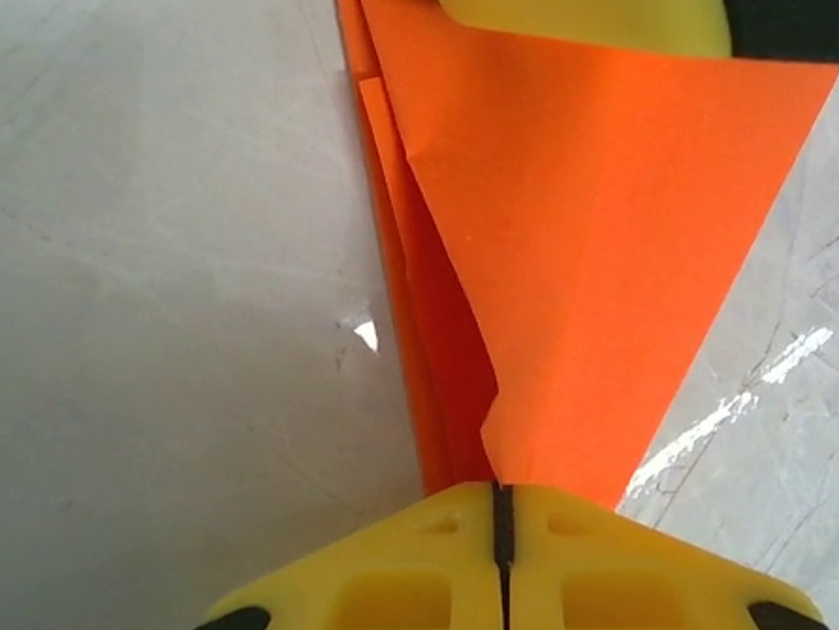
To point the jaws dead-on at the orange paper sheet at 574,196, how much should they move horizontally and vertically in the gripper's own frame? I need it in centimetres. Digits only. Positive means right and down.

[1.0, -3.4]

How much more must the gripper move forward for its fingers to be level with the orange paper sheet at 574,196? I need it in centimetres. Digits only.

2.6

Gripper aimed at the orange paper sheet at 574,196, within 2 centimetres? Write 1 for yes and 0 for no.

0

